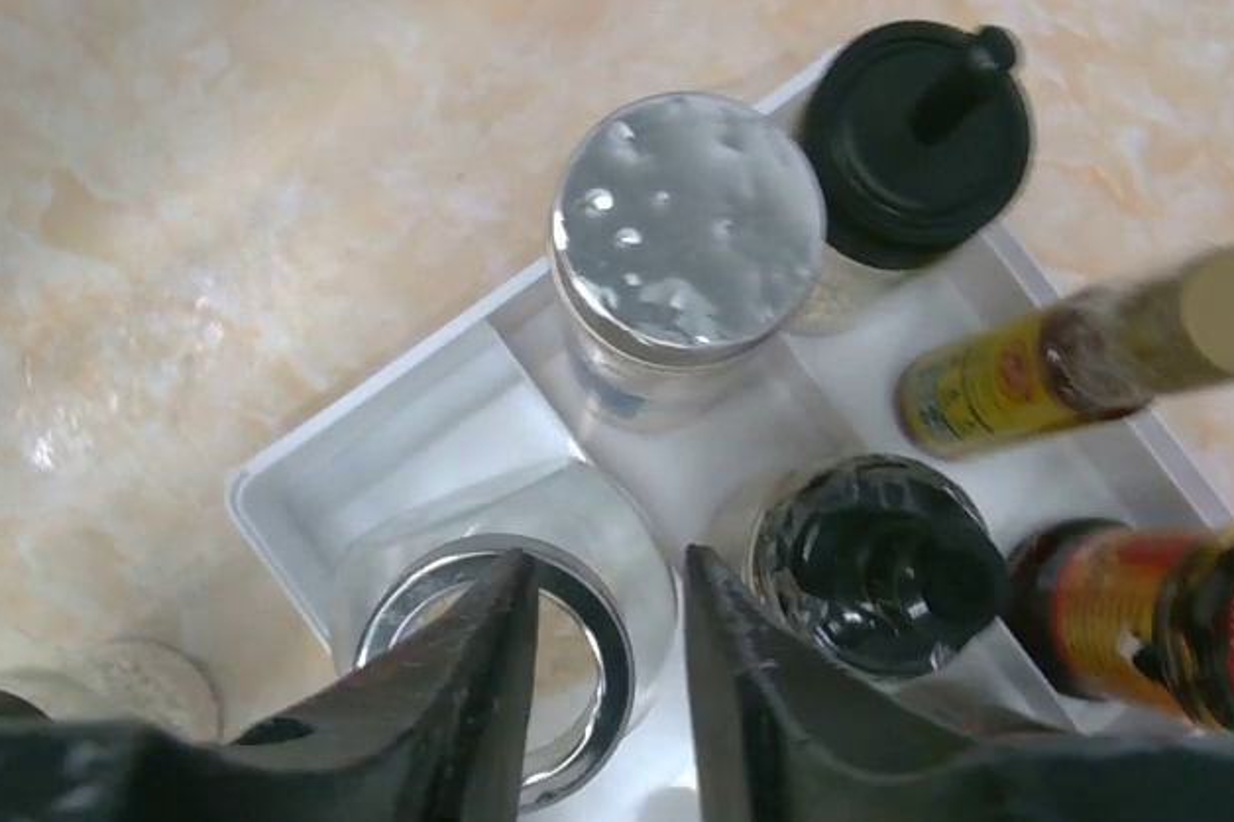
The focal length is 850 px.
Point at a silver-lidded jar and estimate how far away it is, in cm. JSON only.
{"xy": [686, 209], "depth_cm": 17.6}
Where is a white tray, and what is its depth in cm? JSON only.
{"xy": [462, 415], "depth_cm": 32.3}
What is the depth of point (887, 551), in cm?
19.8
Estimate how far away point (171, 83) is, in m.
0.33
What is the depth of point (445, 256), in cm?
33.0
